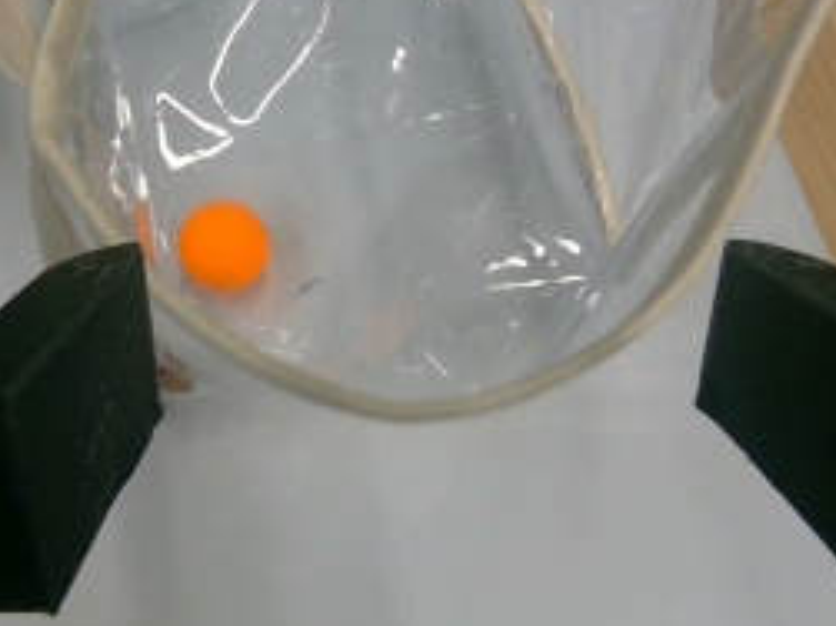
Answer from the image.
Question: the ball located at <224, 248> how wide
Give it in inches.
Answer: 1.6 inches

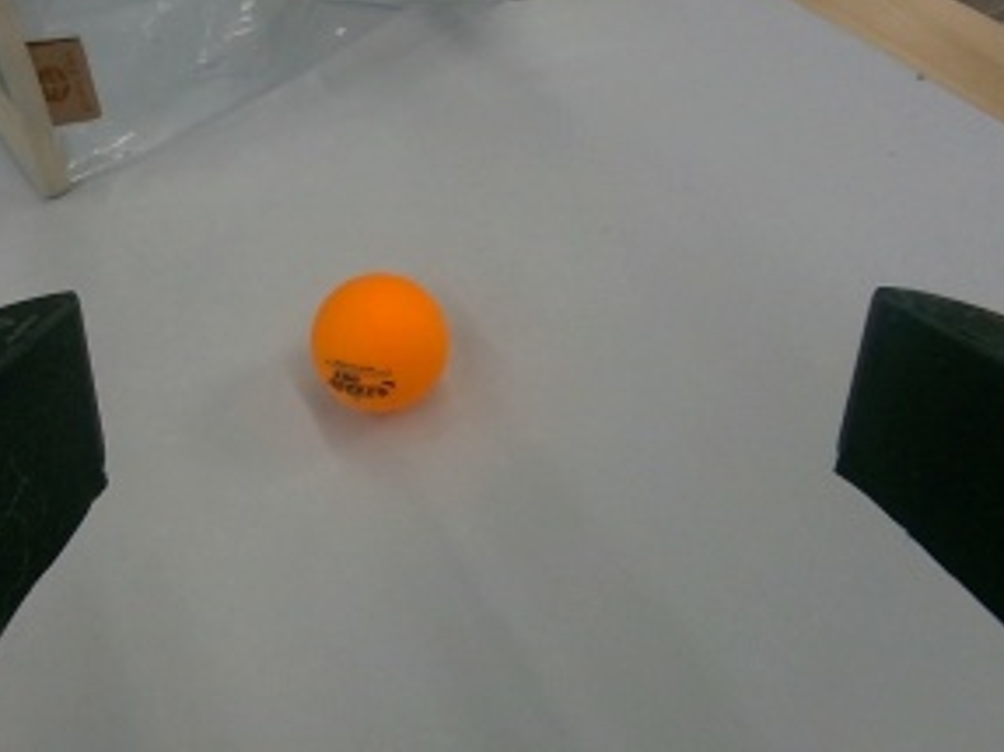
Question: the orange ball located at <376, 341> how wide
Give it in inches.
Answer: 1.5 inches

